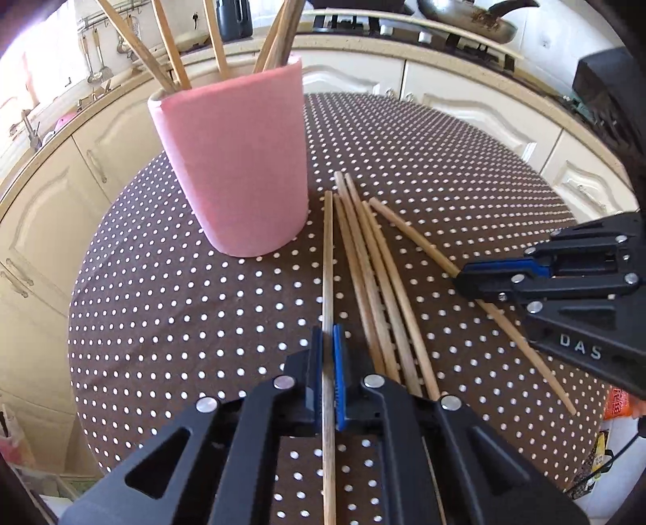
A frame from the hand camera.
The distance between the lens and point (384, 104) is 301 millimetres.
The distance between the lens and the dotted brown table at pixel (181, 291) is 145 millimetres.
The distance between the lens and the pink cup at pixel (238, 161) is 96 millimetres.
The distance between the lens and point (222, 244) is 148 millimetres.
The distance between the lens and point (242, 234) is 137 millimetres.
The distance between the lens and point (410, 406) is 63 millimetres.
